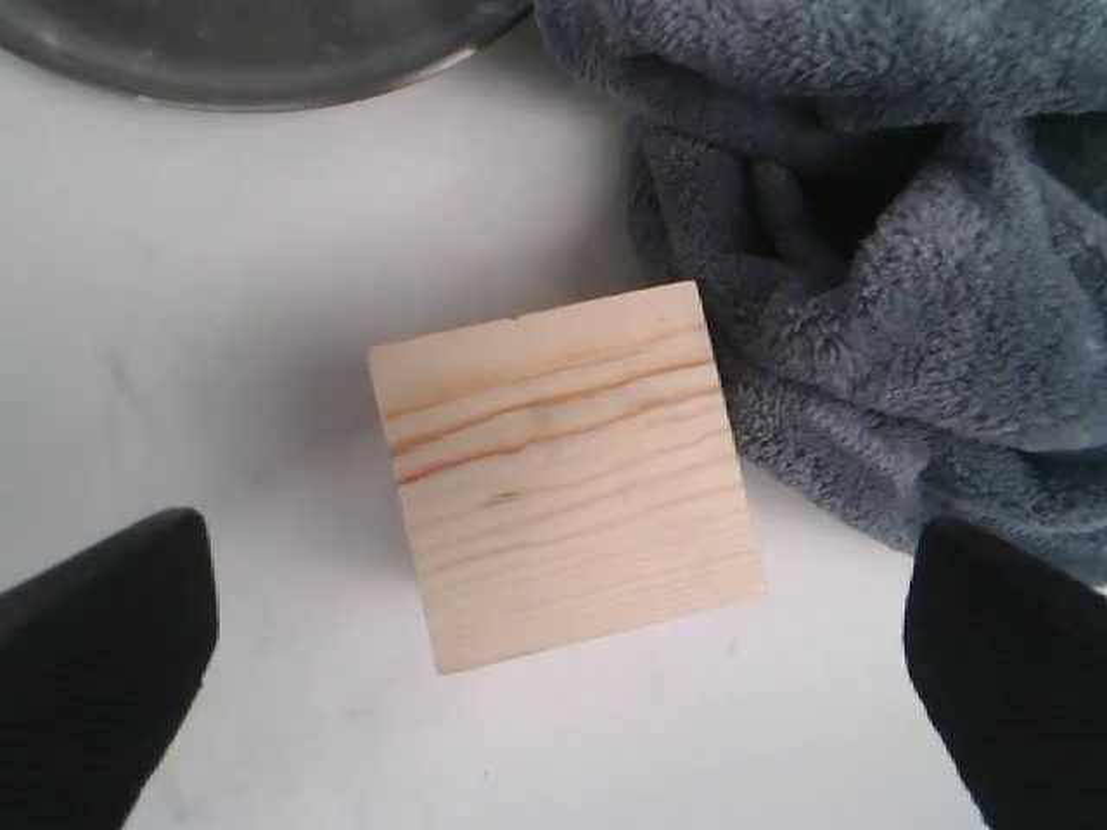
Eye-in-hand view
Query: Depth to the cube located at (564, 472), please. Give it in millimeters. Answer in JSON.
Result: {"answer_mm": 193}
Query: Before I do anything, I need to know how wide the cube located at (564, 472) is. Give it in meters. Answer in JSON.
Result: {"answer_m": 0.077}
